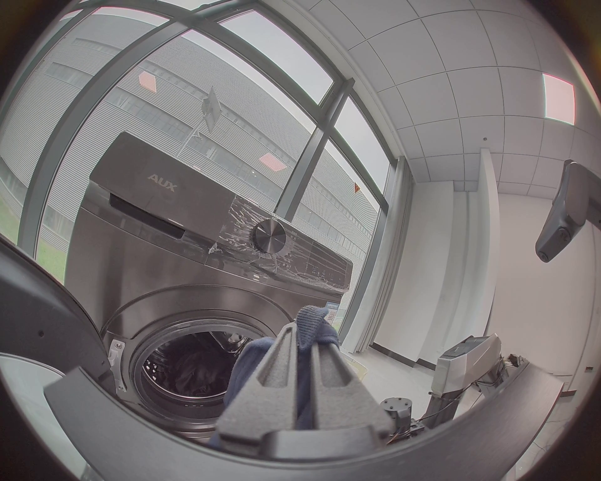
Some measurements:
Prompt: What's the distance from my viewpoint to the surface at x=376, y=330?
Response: Around 80.6 inches.

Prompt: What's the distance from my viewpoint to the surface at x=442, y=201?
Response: Around 82.9 inches.

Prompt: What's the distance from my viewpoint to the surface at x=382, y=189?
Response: Around 86.6 inches.

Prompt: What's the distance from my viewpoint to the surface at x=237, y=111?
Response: Around 34.9 inches.

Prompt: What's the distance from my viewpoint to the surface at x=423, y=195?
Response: Around 92.5 inches.

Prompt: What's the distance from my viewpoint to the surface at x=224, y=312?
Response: Around 10.1 inches.

